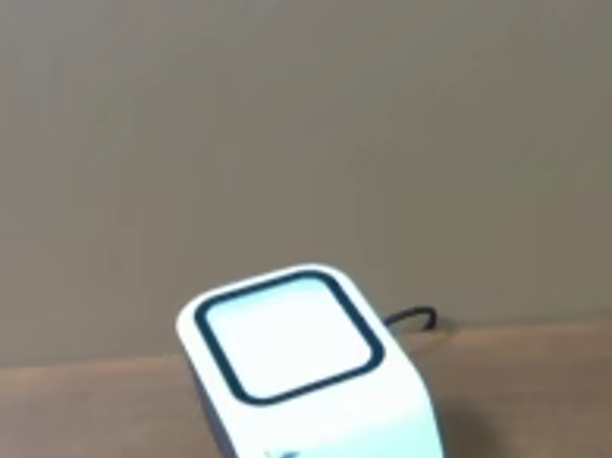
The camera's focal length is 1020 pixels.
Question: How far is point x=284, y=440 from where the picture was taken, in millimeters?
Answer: Close to 431 mm.

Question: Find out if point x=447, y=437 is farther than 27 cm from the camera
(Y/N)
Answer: Y

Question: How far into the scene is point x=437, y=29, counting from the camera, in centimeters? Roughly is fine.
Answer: That's 58 cm.

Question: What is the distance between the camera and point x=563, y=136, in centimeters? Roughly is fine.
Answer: Its depth is about 58 cm.

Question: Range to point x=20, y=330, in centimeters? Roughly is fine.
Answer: Maybe 72 cm.

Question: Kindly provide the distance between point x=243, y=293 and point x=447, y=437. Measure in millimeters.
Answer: approx 125 mm

